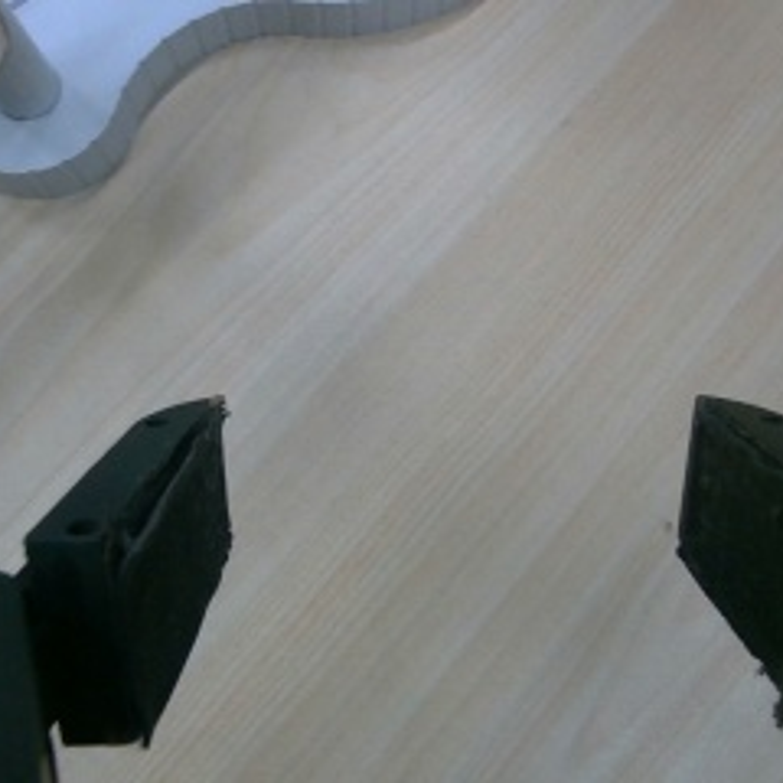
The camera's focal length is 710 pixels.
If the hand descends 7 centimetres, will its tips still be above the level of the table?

Yes.

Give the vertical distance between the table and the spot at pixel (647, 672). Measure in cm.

0.0

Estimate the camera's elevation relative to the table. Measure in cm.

21.0

